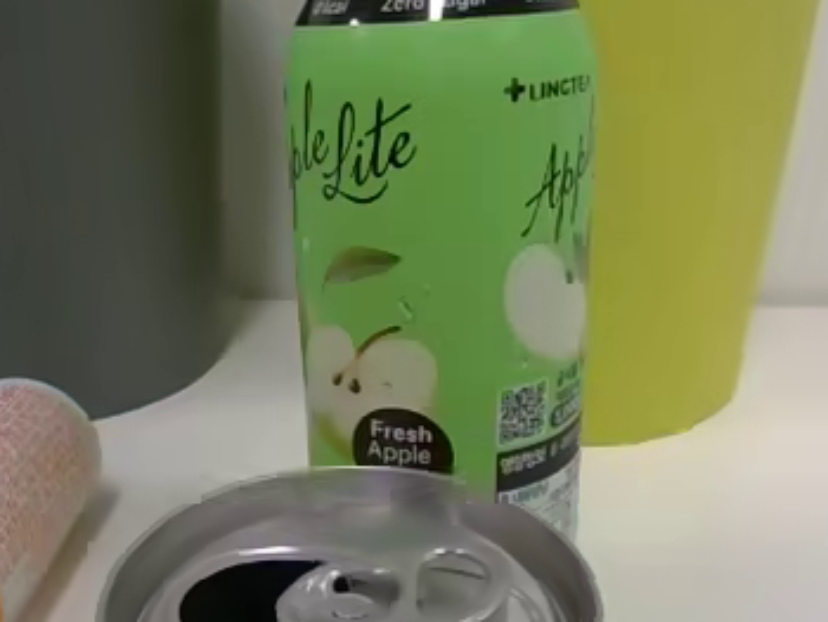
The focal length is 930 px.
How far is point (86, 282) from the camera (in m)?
0.372
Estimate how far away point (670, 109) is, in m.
0.299
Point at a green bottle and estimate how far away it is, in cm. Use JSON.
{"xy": [441, 112], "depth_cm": 16.1}
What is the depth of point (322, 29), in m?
0.168
